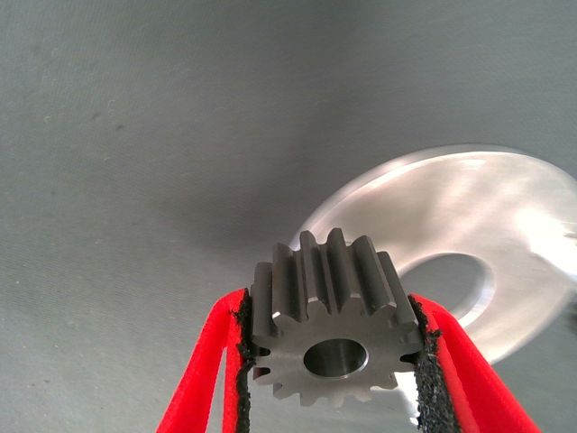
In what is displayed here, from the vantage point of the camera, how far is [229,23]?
0.10m

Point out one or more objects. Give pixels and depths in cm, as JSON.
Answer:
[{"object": "held gear", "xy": [332, 332], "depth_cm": 7.7}]

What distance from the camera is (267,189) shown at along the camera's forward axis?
123mm

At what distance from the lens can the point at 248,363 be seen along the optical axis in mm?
77

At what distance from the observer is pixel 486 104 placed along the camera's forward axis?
0.12 m

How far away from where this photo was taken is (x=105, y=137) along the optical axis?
107 mm

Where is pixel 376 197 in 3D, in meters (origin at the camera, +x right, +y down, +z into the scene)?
(0.029, -0.008, 0.125)

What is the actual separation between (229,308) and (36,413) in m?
0.17

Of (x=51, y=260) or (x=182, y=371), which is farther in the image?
(x=182, y=371)

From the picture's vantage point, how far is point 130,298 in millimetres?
142

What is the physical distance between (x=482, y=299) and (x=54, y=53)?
187 mm

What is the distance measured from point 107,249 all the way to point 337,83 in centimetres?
10.0

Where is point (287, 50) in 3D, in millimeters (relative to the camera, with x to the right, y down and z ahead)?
(-2, -49, 100)

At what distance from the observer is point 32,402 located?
0.17 metres

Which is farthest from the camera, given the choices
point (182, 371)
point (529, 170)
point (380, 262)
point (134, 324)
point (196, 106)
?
point (182, 371)

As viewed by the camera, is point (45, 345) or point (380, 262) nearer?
point (380, 262)

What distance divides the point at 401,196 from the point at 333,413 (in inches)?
5.90

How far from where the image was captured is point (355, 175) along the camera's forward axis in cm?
12.4
